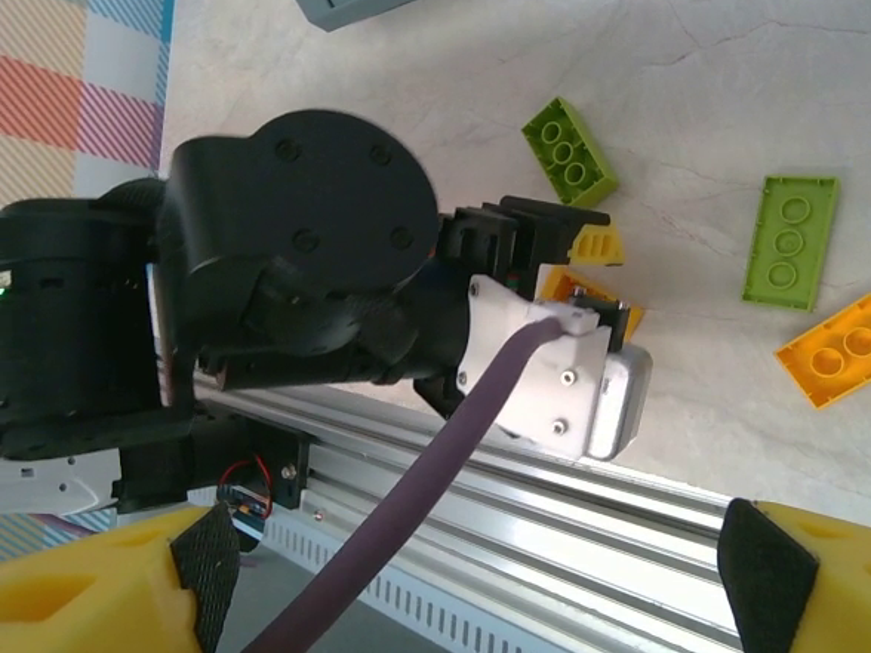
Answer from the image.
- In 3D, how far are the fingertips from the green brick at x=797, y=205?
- The gap is 25.9 centimetres.
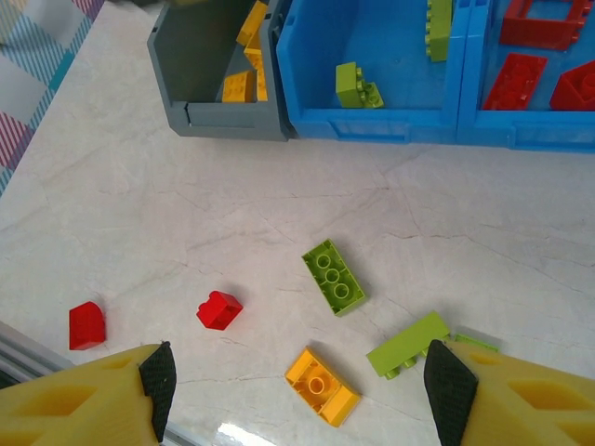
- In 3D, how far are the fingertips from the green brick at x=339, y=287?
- The gap is 23.5 centimetres.
